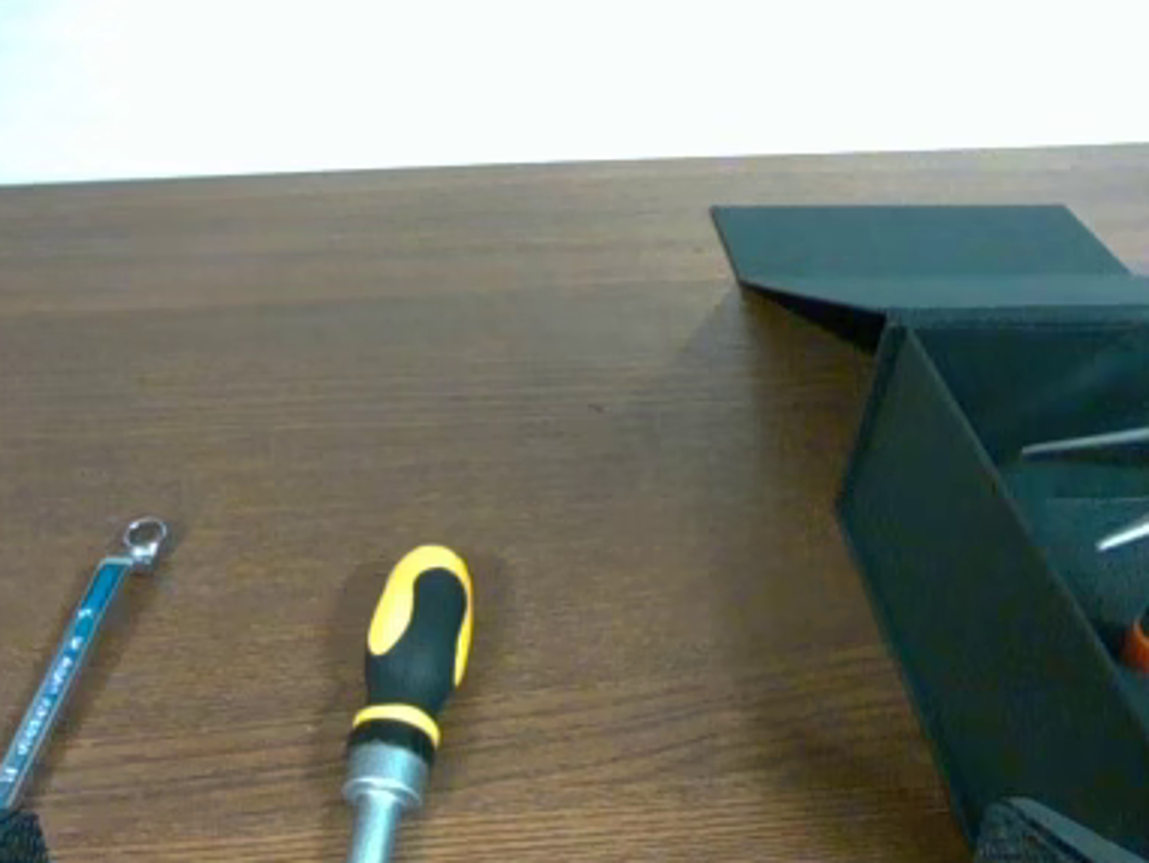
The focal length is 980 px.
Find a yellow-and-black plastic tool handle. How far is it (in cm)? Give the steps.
Pixel: (417, 629)
Edges: (370, 642), (465, 658)
Apparent span = √((465 - 370)² + (658 - 642)²) = 96 px
Actual span ≈ 2.8 cm
Depth = focal length × actual span / apparent span = 980 × 2.8 / 96 = 28.6 cm
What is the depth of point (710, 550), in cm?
34.8
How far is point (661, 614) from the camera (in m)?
0.33
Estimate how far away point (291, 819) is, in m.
0.27
